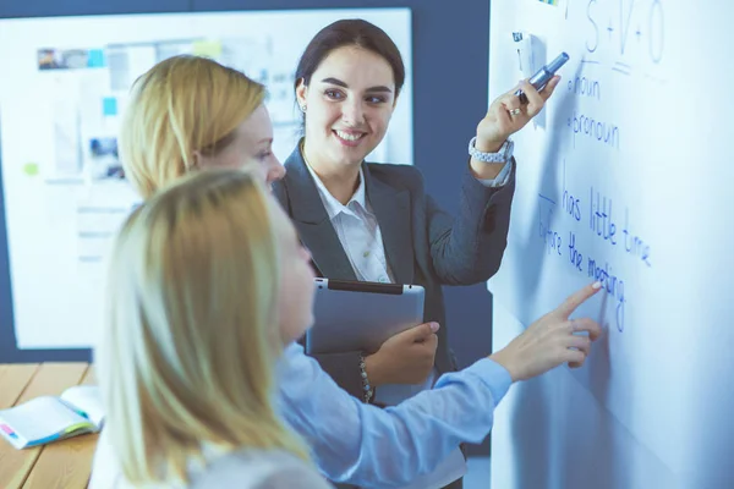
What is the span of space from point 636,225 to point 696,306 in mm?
174

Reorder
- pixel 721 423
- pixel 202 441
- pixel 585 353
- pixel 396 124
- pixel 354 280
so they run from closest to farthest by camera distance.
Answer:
pixel 202 441, pixel 721 423, pixel 585 353, pixel 354 280, pixel 396 124

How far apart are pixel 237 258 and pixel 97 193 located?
255 centimetres

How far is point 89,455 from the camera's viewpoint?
5.97 feet

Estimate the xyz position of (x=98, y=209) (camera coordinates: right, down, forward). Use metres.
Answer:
(-0.96, -0.12, 3.23)

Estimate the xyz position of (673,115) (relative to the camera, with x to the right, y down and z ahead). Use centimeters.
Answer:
(35, -15, 102)

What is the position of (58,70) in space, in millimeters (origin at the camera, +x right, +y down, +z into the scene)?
(-1070, -604, 3133)

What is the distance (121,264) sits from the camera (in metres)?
0.84

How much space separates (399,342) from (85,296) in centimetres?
210

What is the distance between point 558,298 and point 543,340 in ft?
0.66

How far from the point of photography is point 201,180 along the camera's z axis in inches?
34.4

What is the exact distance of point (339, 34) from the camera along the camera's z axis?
5.42 ft

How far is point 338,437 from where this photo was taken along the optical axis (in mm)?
1106

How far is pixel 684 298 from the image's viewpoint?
3.38ft

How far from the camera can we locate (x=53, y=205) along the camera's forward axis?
3.21m

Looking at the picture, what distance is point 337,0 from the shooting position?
10.2 ft

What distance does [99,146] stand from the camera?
321cm

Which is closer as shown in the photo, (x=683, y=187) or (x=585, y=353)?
(x=683, y=187)

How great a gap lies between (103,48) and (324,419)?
7.77 ft

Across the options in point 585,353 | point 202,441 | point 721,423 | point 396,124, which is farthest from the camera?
point 396,124

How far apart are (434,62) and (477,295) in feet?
2.78

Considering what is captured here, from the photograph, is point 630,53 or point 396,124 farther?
point 396,124

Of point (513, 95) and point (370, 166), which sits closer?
point (513, 95)
